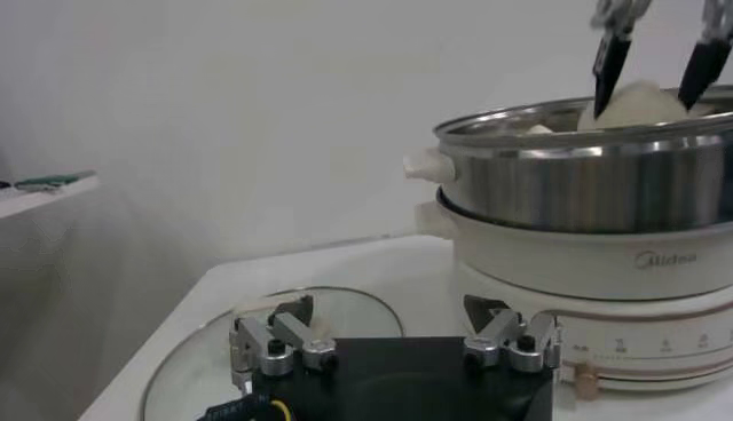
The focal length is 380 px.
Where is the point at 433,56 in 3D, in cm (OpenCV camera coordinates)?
(11.2, -26.8, 63.2)

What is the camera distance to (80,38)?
61.3cm

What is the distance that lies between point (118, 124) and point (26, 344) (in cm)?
53.1

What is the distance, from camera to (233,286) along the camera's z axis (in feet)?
2.08

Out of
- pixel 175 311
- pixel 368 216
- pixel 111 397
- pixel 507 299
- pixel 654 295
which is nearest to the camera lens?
pixel 654 295

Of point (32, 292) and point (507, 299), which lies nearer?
point (507, 299)

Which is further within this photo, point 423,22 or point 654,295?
point 423,22

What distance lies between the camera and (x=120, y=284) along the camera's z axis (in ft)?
2.48

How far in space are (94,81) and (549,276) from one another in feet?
2.45

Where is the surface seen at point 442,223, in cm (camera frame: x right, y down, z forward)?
(7.6, 0.7, 38.1)

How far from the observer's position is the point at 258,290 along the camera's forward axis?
60.9 centimetres

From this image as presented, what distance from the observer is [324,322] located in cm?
48.8

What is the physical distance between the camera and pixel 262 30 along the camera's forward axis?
24.22 inches

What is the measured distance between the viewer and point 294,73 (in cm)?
63.8

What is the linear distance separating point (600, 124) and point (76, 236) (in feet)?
2.84

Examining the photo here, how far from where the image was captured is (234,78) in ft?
2.09

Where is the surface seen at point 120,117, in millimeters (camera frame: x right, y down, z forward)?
(-429, -174, 654)

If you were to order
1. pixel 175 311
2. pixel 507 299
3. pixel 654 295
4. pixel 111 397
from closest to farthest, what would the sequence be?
pixel 654 295
pixel 507 299
pixel 111 397
pixel 175 311

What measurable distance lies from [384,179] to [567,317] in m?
0.45

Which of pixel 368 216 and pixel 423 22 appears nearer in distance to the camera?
pixel 423 22

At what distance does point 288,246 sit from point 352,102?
0.981 ft

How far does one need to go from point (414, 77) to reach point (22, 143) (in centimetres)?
70.0

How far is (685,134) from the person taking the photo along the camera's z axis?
23.4 cm
